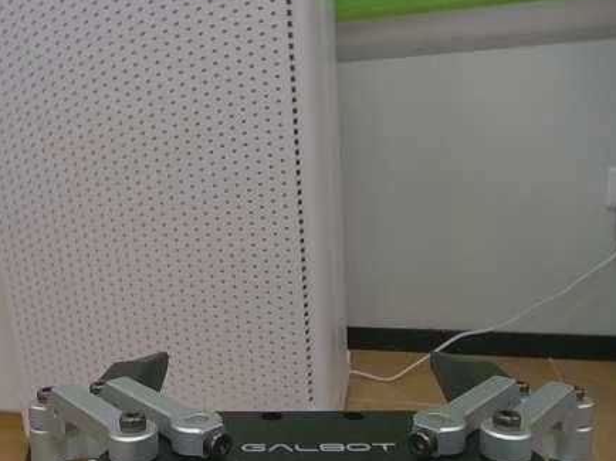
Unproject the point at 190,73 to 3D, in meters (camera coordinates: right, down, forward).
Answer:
(-0.163, -0.218, 0.768)

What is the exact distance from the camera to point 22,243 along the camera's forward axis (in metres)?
0.883

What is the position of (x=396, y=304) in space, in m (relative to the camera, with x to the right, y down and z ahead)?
(0.212, 0.178, 1.364)

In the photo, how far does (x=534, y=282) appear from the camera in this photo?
1.290m

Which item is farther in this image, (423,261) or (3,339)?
(423,261)

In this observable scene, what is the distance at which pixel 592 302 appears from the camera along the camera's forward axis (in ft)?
4.190

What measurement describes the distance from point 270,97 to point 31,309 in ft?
1.776

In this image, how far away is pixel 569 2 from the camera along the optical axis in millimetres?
1142

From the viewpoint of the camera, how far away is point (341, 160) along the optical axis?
1.300 meters

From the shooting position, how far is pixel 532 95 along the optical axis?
3.925 ft

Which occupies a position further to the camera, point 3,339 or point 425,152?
point 425,152

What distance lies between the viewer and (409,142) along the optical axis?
1.267 metres

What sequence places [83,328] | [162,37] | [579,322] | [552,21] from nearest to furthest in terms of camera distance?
[162,37]
[83,328]
[552,21]
[579,322]

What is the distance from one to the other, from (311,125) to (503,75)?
2.006 ft

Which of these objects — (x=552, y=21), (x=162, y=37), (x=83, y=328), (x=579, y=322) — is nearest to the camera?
(x=162, y=37)

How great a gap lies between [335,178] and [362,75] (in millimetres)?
360

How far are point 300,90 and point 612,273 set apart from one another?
0.881m

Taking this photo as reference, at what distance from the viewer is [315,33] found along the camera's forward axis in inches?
30.20

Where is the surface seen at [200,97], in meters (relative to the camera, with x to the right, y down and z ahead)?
(-0.150, -0.186, 0.774)

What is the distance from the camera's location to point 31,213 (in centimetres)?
86.6

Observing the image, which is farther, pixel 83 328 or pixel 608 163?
pixel 608 163

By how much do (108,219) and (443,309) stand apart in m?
0.828

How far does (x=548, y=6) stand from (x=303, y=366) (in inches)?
34.35
